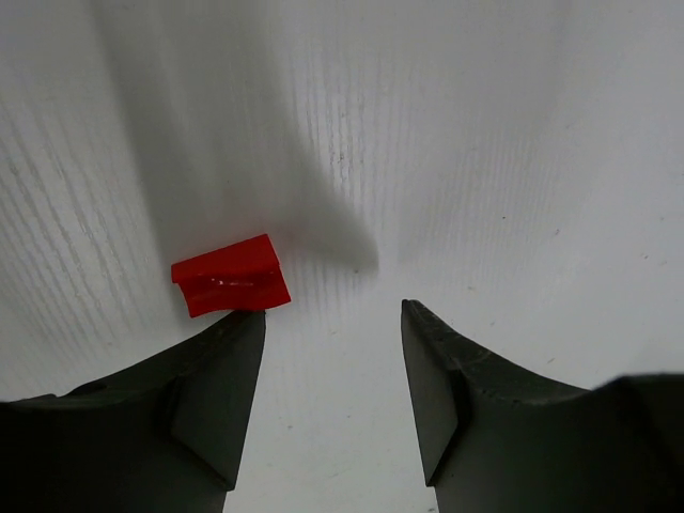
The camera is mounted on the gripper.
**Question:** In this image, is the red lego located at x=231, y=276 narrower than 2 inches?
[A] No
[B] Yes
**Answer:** [B]

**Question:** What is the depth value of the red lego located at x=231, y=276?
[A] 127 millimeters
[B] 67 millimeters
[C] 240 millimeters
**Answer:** [A]

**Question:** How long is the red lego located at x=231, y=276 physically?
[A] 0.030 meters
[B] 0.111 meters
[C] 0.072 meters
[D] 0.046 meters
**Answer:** [A]

